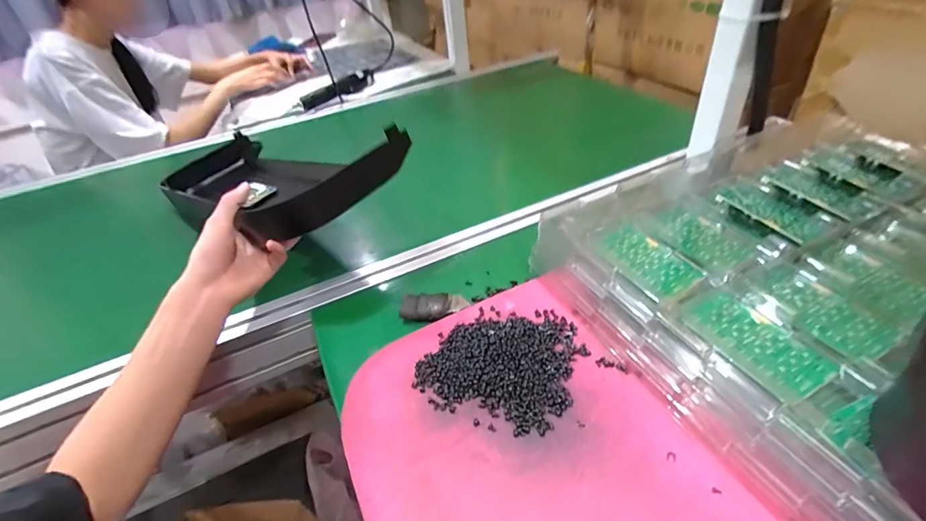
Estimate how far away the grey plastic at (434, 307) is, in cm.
47.6
